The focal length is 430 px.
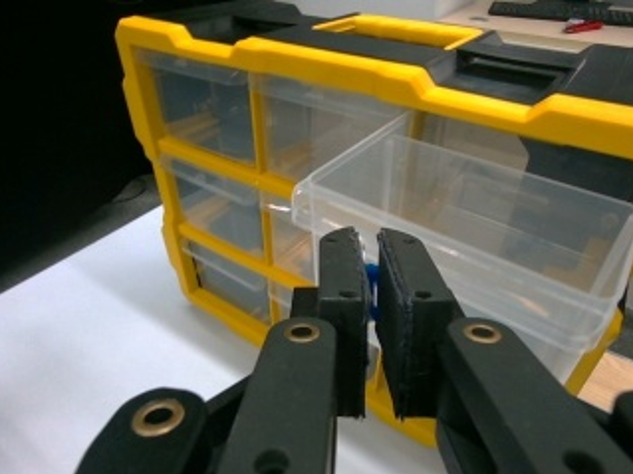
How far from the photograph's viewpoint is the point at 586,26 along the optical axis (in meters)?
1.187

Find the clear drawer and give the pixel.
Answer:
(465,225)

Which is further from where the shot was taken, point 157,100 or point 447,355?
point 157,100

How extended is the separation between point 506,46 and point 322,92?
0.126 meters

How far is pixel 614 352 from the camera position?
1.184 metres

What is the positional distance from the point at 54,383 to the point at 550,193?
0.475 m

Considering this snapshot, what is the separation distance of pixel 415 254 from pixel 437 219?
0.460ft

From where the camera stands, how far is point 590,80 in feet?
0.699

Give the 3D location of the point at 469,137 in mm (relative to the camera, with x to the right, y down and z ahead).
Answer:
(82, -53, 229)

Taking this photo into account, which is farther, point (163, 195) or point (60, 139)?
point (60, 139)

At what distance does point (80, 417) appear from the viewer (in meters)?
0.408

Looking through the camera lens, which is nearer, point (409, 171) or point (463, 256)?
point (463, 256)

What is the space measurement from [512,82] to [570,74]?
0.029m

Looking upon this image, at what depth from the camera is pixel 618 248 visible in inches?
6.35

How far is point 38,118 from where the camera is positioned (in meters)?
1.292

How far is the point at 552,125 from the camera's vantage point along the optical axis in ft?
0.626

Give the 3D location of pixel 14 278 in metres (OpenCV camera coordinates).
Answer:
(-0.984, 0.137, 1.426)

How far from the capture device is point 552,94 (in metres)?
0.199
